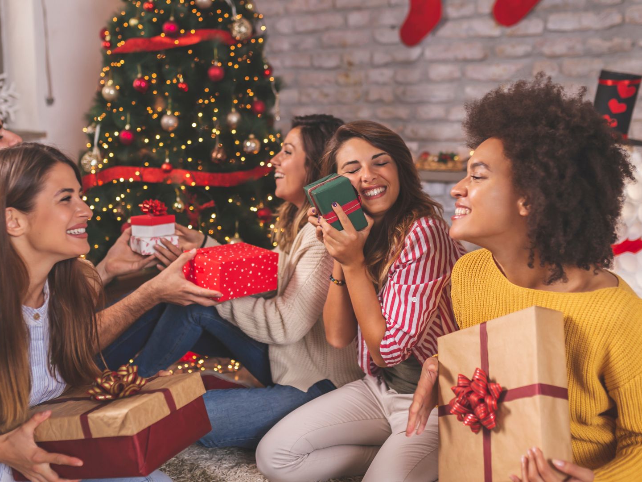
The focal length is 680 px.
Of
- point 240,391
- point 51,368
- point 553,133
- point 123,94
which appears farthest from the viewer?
point 123,94

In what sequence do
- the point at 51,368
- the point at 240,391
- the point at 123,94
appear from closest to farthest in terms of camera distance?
the point at 51,368, the point at 240,391, the point at 123,94

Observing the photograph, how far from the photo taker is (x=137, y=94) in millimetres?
3391

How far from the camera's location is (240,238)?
3.56m

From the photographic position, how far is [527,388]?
3.90 ft

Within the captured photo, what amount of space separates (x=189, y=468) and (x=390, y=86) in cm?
268

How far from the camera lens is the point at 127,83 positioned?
11.1 feet

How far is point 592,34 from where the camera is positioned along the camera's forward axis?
3445 mm

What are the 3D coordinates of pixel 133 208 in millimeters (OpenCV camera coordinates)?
(-948, -166, 3402)

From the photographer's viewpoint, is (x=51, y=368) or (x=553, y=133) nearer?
(x=553, y=133)

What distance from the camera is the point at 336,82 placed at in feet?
13.9

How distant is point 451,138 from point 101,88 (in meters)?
1.94

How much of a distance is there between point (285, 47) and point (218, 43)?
111 cm

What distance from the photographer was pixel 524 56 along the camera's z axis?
3.65 metres

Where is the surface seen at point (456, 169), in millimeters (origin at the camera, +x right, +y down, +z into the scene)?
(716, -378, 3663)

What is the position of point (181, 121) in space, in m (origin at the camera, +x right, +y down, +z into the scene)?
(-0.71, -0.61, 3.43)

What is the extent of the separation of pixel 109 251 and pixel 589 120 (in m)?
1.67

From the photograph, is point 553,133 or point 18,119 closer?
point 553,133

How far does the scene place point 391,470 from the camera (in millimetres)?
1663

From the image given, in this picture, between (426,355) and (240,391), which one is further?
(240,391)

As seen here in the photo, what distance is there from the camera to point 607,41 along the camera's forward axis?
3.40m

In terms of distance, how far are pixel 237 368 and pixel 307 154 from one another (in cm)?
97

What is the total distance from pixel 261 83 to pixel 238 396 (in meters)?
1.92
